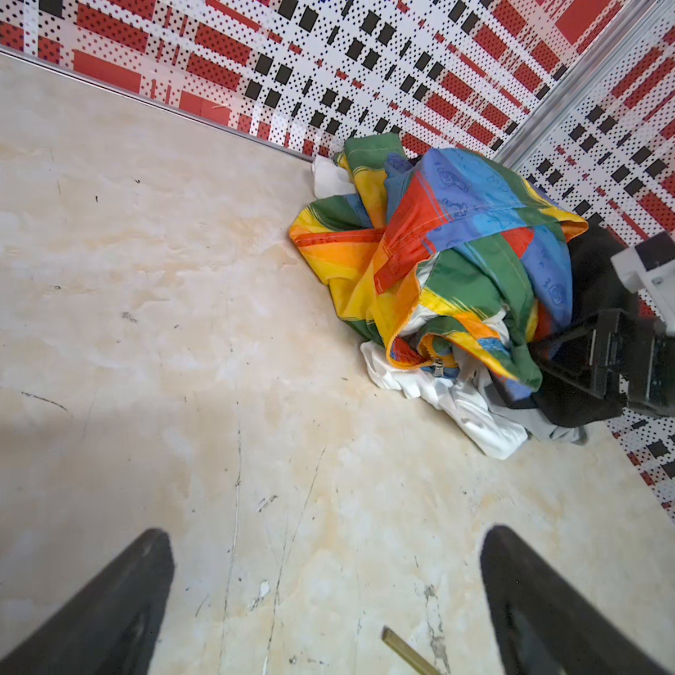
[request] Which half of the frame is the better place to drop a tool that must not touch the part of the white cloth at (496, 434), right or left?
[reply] Left.
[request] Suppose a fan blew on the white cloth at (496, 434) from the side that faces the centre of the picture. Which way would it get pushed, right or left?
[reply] Right.
